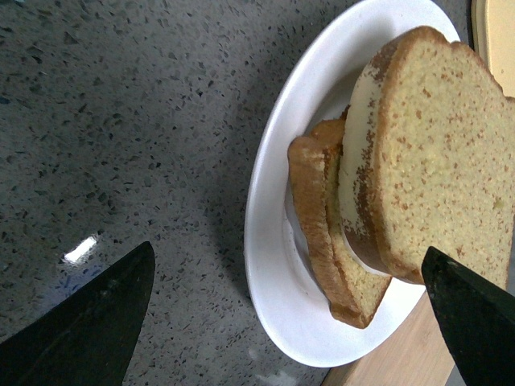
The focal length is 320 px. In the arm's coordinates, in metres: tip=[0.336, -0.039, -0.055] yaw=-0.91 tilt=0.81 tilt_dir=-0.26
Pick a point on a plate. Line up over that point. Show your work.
Plate: at (290, 303)
Where the gripper would land: (247, 244)
Error right in the picture ~ 0.033 m
Error up in the picture ~ -0.033 m
Picture right, in the arm's axes = (cos(yaw), sin(yaw)) = (cos(-0.91), sin(-0.91)) = (0.614, -0.790)
Picture up, in the arm's axes = (-sin(yaw), cos(yaw)) = (0.790, 0.614)
Move = error right * picture right + error up * picture up = 0.033 * (0.614, -0.790) + (-0.033) * (0.790, 0.614) = (-0.006, -0.046) m
New position = tip + move = (0.336, -0.039) + (-0.006, -0.046) = (0.330, -0.085) m
Length of the move = sqrt((-0.006)**2 + (-0.046)**2) = 0.046 m
Lined up before the move (within 0.02 m)? 0.046 >= 0.02, so no
